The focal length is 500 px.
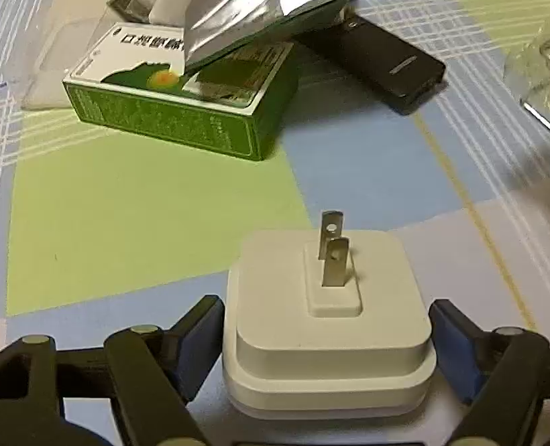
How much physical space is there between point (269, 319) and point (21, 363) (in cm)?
6.6

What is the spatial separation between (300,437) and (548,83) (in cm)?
15.0

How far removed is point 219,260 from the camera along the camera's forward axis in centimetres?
21.1

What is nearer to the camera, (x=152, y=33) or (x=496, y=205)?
(x=496, y=205)

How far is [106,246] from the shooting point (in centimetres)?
22.1

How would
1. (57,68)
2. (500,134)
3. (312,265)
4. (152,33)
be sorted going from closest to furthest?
(312,265), (500,134), (152,33), (57,68)

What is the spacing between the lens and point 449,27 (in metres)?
0.282

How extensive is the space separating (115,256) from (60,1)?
0.244 metres

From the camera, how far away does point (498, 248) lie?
0.200 metres

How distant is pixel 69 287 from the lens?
0.211m

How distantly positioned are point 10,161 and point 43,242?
0.215 feet

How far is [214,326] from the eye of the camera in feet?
0.443

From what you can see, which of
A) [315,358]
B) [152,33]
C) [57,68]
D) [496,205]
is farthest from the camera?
[57,68]

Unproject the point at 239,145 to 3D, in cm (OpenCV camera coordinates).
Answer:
(-1.7, -3.6, 23.3)

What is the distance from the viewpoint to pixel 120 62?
24.6 centimetres

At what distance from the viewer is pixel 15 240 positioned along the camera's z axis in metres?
0.227

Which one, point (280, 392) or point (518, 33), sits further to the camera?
point (518, 33)

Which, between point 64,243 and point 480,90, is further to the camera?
point 480,90

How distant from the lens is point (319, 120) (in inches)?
9.77

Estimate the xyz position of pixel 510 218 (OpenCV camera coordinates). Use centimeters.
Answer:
(10.5, -0.1, 20.7)

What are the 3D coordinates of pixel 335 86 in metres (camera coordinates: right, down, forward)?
(0.032, -0.074, 0.260)

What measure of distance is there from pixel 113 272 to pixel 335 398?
0.125m

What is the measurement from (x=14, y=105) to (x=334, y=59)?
20.0 centimetres
